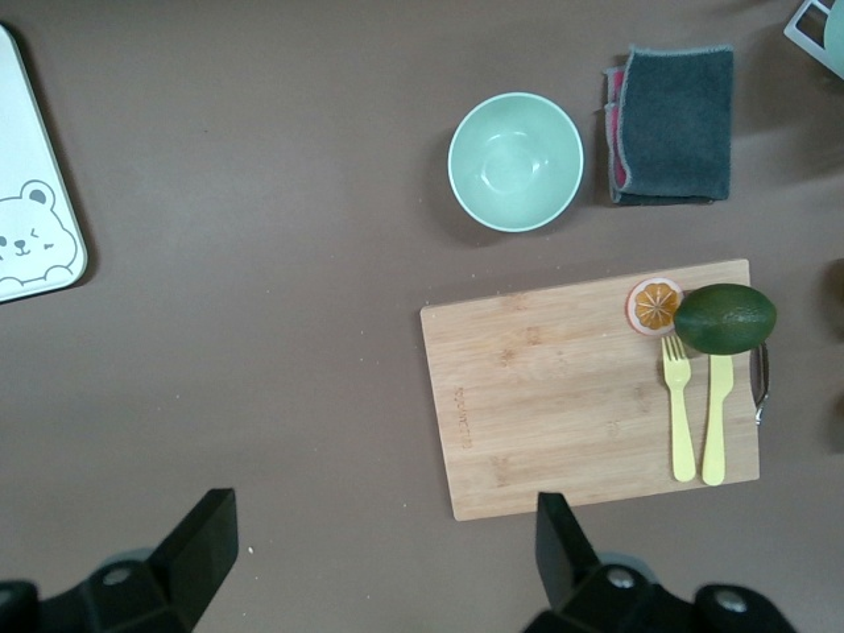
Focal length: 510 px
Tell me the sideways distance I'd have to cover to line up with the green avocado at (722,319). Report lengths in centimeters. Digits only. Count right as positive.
27.7
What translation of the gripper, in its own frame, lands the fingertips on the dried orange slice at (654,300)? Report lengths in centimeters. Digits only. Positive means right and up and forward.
24.0, 3.9, 34.1
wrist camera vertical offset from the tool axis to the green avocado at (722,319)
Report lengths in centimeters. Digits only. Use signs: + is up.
2.5
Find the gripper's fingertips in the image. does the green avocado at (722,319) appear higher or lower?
higher
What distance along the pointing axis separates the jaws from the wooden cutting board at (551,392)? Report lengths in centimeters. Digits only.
35.5
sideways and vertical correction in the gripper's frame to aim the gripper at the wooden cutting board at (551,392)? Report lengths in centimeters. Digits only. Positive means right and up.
14.4, -5.8
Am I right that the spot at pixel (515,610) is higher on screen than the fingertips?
no
